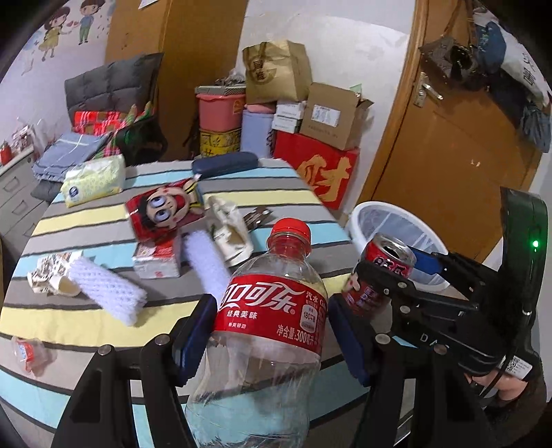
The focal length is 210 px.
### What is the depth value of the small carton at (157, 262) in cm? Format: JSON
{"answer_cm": 19.7}

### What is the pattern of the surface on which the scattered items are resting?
The items rest on a surface with a multicoloured striped pattern.

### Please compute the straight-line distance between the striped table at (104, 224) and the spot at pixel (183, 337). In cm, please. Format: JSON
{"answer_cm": 30.0}

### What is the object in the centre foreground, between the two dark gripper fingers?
A clear plastic bottle with a red cap and label

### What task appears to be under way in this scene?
Picking up and clearing scattered items

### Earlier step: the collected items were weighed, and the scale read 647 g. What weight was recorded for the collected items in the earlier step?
647 g

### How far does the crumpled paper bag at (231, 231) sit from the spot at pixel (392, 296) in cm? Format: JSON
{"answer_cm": 17.8}

